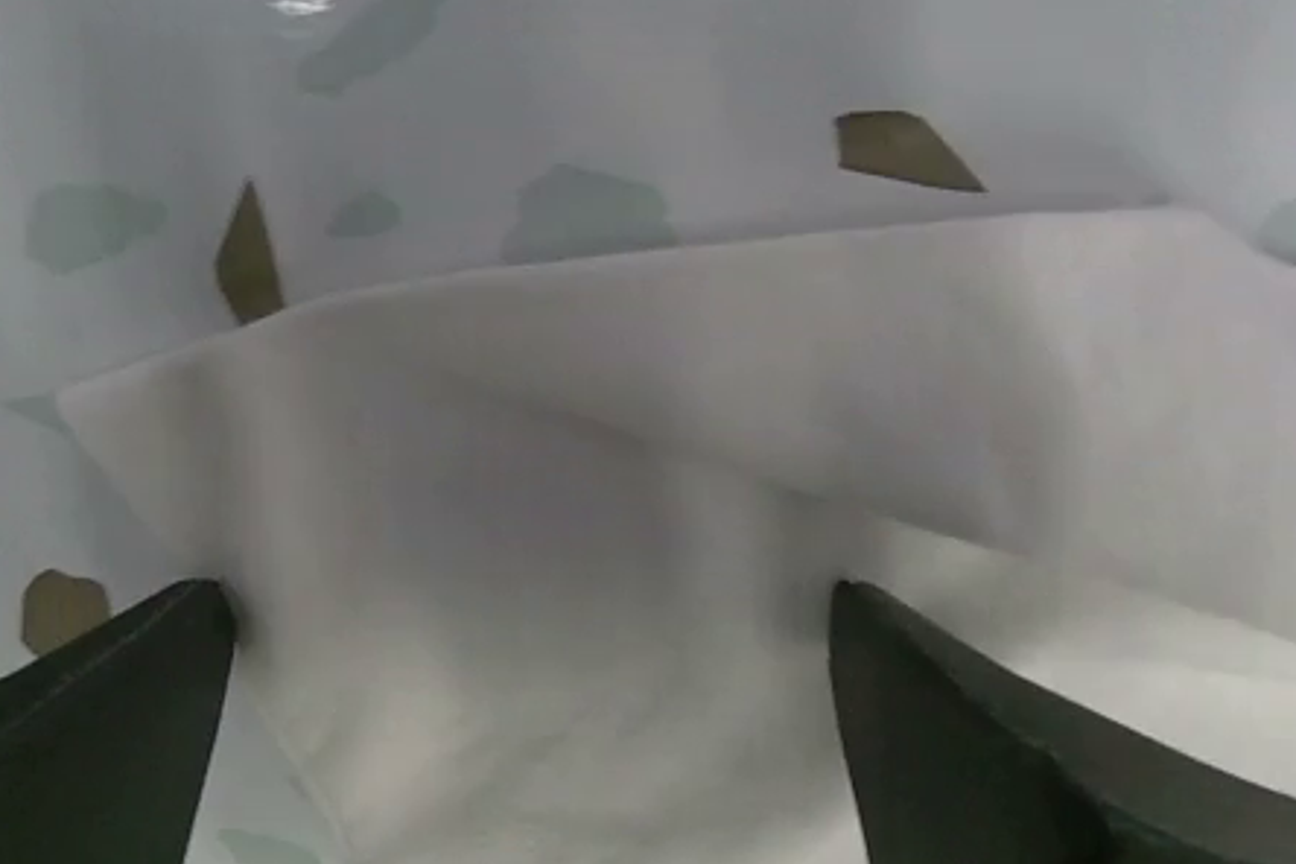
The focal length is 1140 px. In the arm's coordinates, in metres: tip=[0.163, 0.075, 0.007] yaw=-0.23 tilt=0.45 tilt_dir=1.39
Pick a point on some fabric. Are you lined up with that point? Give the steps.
Fabric: at (532, 518)
Where the gripper would land: (526, 596)
Gap right in the picture ~ 0.001 m
Gap up in the picture ~ 0.012 m
Picture right, in the arm's axes = (cos(yaw), sin(yaw)) = (cos(-0.23), sin(-0.23)) = (0.974, -0.228)
Picture up, in the arm's axes = (-sin(yaw), cos(yaw)) = (0.228, 0.974)
Move = gap right * picture right + gap up * picture up = 0.001 * (0.974, -0.228) + 0.012 * (0.228, 0.974) = (0.004, 0.011) m
Target = tip + move = (0.163, 0.075) + (0.004, 0.011) = (0.167, 0.086) m
Distance to move = sqrt(0.004**2 + 0.011**2) = 0.012 m
Lined up (within 0.02 m)? 0.012 < 0.02, so yes
